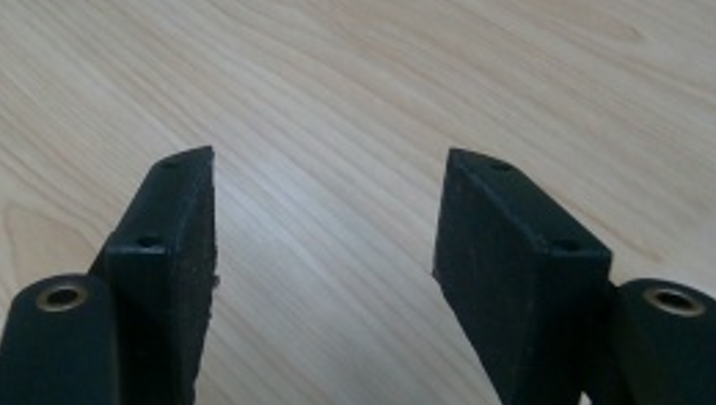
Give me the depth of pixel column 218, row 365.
It's roughly 153 mm from the lens.
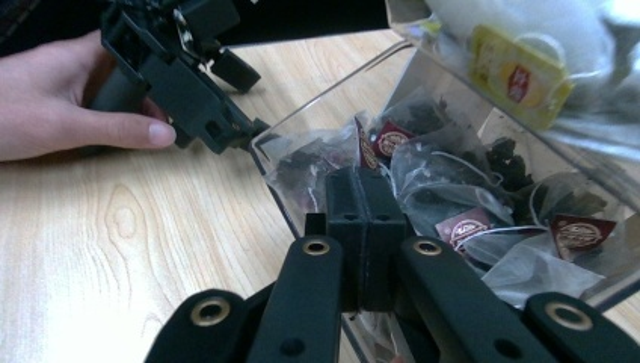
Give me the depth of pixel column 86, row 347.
It's roughly 162 mm from the lens.
